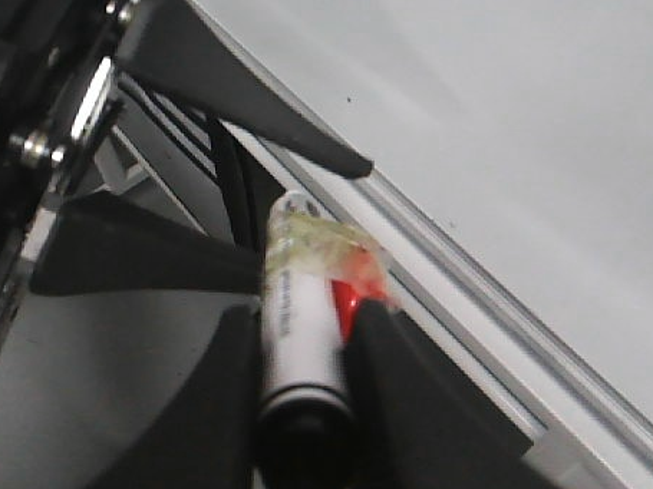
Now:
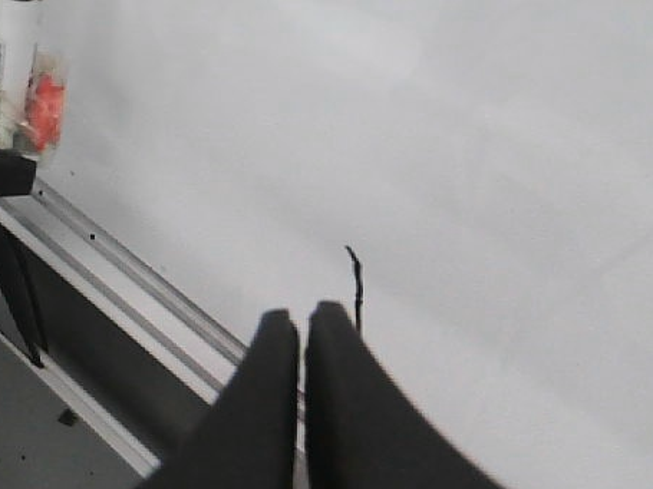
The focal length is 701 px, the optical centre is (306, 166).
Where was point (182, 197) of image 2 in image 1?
[522, 151]
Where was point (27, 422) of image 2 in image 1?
hidden
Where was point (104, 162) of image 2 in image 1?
[405, 95]
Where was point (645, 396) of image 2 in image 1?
out of view
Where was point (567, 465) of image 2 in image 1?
out of view
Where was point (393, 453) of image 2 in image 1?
on the gripper
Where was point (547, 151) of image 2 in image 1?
out of view
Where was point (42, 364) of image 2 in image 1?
hidden
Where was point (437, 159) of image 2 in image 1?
out of view
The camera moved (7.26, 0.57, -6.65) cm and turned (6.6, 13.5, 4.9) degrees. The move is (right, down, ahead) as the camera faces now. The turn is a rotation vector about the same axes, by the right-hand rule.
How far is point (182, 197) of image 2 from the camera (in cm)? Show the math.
In image 1: (522, 151)
Lens distortion: small
Corrected for the turn = (522, 151) rotated by (-6.6, -13.5, -4.9) degrees = (352, 220)
Parallax in x = 352 - 182 = 170 px
Pixels from centre = 352 - 306 = 46 px
Depth = (focal length * move right - pixels from centre * move ahead) / parallax = (701 * 7.26 - 46 * (-6.65)) / 170 = (5089.26 - (-305.9)) / 170 = 5395.16 / 170 = 31.7 cm
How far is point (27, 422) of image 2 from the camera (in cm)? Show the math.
In image 1: hidden, so can't triangulate
Depth by eye ≈ 123.5 cm
